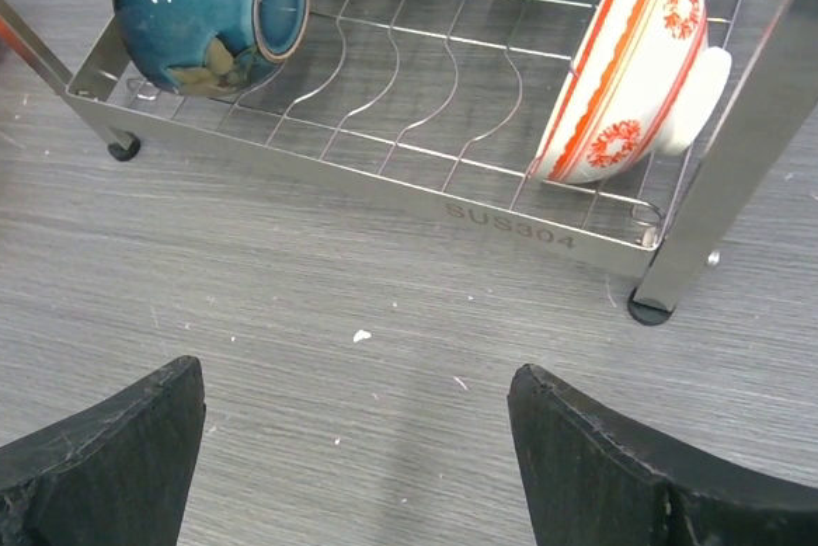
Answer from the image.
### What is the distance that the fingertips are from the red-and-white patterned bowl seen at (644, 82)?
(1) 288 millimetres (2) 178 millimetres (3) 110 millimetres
2

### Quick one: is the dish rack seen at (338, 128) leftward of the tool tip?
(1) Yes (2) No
1

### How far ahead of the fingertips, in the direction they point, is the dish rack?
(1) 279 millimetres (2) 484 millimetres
1

